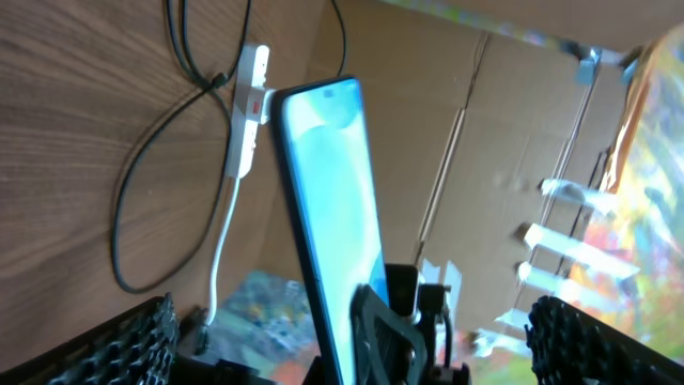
Is it the surface at 659,282 or the surface at 109,329 that's closer to the camera? surface at 109,329
Say whether the surface at 186,228 sits closer to the lens than the surface at 462,250 does. Yes or no? yes
The surface at 162,215 further away than the surface at 356,329? Yes or no? yes
Determine whether the surface at 342,292 is located at a distance greater than 110 millimeters from the camera. Yes or no? yes
How far is the surface at 659,282 from the surface at 186,228 (mm)? Digits only. 1241
Roughly how far is the surface at 462,250 from the surface at 162,215 in the actual scene (mm)? Digits only. 820
